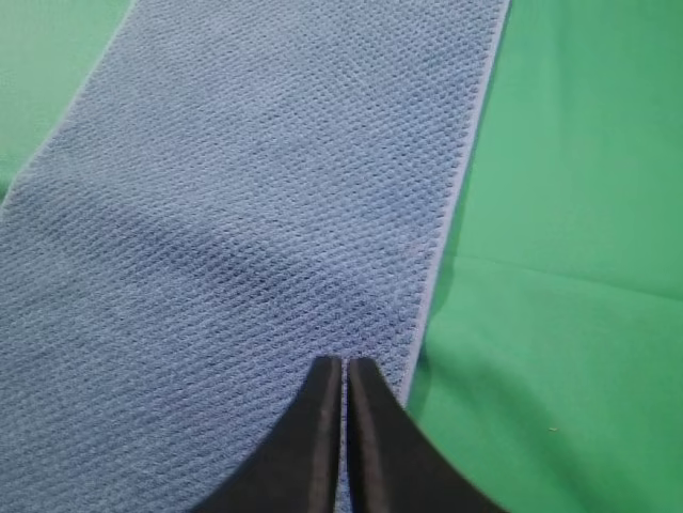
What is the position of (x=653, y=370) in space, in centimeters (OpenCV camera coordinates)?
(19.1, 7.7, 32.4)

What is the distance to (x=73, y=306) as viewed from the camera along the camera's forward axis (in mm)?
429

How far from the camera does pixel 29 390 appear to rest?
41.0cm

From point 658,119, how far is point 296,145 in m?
0.280

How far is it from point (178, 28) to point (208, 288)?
0.302 meters

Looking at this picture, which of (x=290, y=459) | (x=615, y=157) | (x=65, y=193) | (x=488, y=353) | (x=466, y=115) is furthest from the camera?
(x=65, y=193)

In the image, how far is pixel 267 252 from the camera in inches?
15.77

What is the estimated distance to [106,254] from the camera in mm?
440

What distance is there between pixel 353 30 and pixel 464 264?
0.258 m

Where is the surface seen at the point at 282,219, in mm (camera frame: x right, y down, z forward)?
(-45, -19, 412)

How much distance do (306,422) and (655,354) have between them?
313 millimetres

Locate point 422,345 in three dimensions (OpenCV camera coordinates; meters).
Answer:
(0.056, 0.069, 0.358)

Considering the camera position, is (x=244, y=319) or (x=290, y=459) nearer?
(x=290, y=459)

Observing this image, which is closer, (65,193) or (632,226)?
(632,226)

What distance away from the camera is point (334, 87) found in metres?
0.472

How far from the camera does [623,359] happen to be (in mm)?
330

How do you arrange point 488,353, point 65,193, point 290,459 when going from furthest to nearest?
point 65,193 > point 488,353 > point 290,459

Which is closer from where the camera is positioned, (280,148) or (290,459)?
(290,459)

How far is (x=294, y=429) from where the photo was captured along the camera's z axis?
88 millimetres

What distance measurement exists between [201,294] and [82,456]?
0.138 metres

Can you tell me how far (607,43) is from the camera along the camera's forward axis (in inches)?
16.98

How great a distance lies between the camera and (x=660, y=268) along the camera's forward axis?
348 mm

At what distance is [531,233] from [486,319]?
7.2cm
